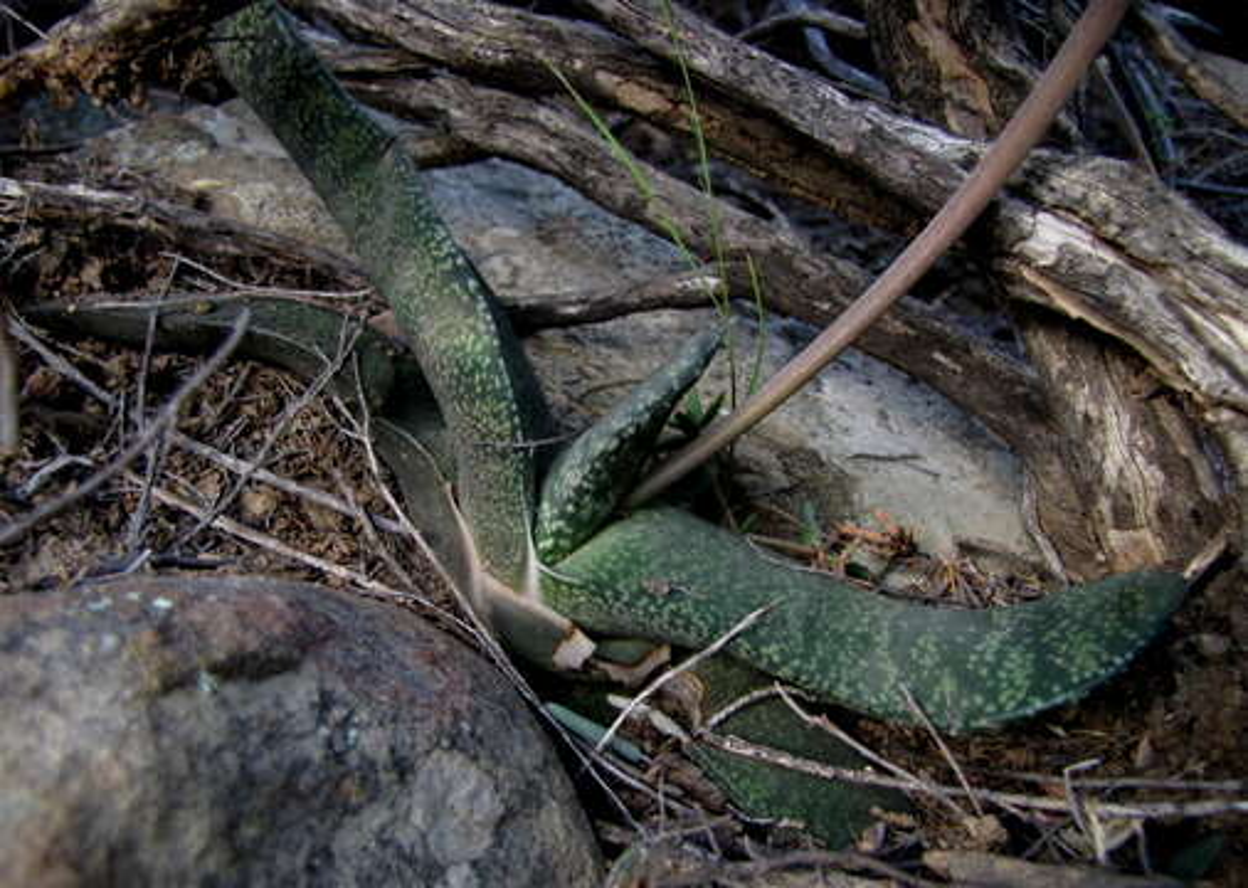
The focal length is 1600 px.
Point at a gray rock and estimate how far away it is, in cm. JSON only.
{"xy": [598, 363], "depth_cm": 40.4}
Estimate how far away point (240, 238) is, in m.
0.386
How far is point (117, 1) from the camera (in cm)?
32.2
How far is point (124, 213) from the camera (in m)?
0.383
